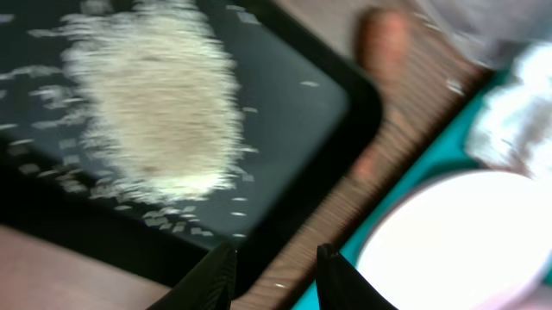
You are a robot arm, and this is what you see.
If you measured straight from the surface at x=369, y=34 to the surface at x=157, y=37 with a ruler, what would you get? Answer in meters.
around 0.133 meters
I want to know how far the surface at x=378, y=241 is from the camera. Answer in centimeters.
around 23.3 centimeters
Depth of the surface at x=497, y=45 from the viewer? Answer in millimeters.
around 191 millimeters
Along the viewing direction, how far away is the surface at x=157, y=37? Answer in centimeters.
around 16.5 centimeters
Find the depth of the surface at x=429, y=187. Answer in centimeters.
around 21.5 centimeters
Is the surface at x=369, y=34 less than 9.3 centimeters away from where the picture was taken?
no
